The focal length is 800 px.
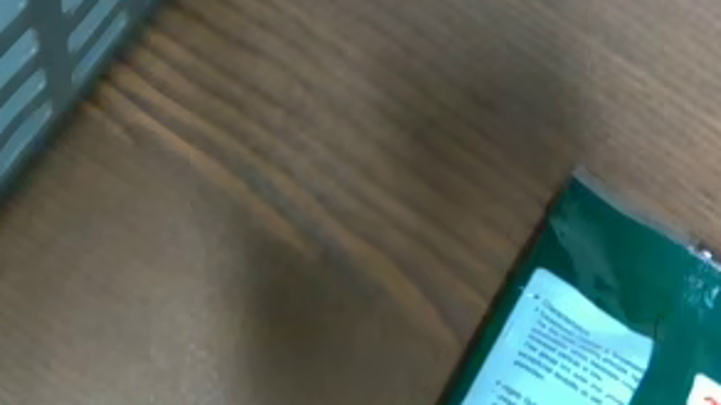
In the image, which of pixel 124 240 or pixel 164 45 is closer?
pixel 124 240

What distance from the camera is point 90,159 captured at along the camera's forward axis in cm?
28.3

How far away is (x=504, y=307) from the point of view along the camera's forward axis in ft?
0.931

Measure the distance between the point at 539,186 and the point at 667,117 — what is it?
6.6 centimetres

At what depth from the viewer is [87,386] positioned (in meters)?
0.259

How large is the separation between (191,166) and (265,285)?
50 mm

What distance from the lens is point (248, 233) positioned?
0.285 metres

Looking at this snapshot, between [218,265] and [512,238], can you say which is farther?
[512,238]

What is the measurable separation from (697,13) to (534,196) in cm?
11.6

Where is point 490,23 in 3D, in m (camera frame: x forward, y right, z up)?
(0.330, 0.052, 0.071)

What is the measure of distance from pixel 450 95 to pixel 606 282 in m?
0.093

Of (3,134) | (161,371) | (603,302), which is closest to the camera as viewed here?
(3,134)

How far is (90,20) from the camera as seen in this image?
218mm

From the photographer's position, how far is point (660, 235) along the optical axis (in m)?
0.309

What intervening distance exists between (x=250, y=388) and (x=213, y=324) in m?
0.025

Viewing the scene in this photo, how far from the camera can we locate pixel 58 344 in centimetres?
26.1

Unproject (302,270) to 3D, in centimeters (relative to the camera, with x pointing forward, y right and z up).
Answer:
(28.4, -2.1, -2.4)

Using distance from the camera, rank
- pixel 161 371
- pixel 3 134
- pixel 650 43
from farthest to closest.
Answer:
pixel 650 43 → pixel 161 371 → pixel 3 134

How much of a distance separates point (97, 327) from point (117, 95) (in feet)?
0.278

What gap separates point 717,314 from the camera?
0.298 meters

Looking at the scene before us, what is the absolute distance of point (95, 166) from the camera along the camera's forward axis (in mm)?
283

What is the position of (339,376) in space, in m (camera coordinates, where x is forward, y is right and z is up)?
(0.274, -0.007, -0.061)

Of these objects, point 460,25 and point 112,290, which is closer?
point 112,290
